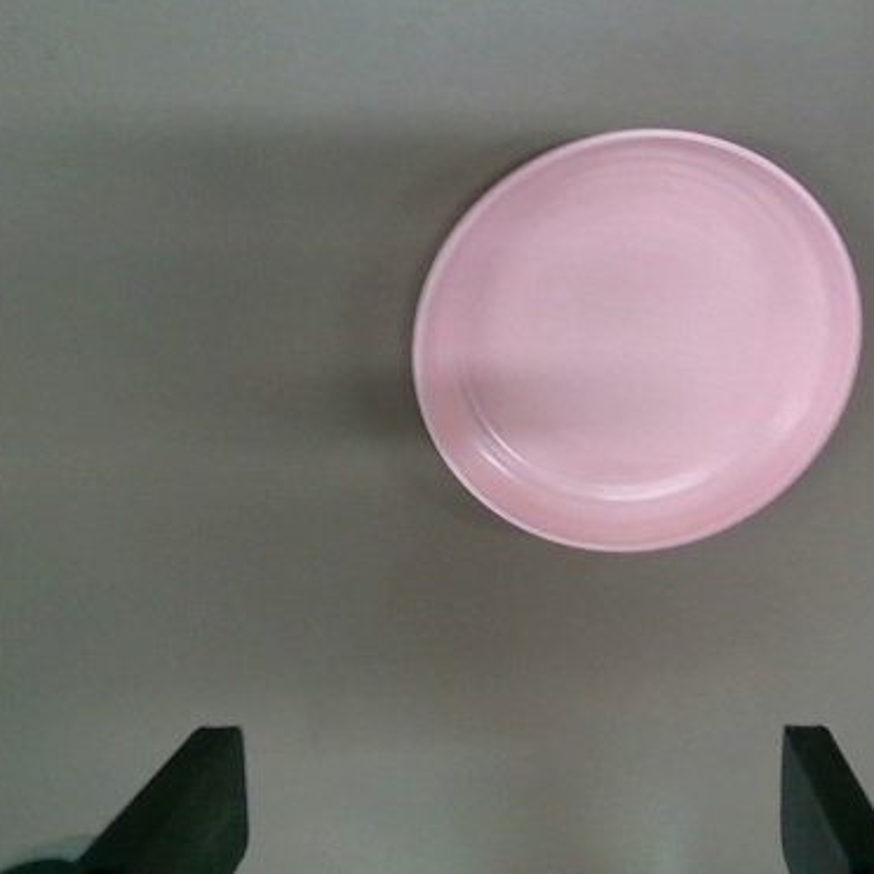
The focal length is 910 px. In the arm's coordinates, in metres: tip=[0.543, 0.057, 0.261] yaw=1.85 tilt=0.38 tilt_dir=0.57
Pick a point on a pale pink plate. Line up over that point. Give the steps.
Pale pink plate: pixel (637, 337)
Spot straight below the gripper: (477, 288)
Error right in the image ~ 0.072 m
Error up in the image ~ -0.030 m
Image right, in the arm's axes = (cos(yaw), sin(yaw)) = (cos(1.85), sin(1.85)) = (-0.276, 0.961)
Image up, in the arm's axes = (-sin(yaw), cos(yaw)) = (-0.961, -0.276)
Move = error right * image right + error up * image up = 0.072 * (-0.276, 0.961) + (-0.030) * (-0.961, -0.276) = (0.009, 0.077) m
Goal = tip + move = (0.543, 0.057) + (0.009, 0.077) = (0.552, 0.134) m
Distance to move = sqrt(0.009**2 + 0.077**2) = 0.078 m
Already lined up (within 0.02 m)? 0.078 >= 0.02, so no
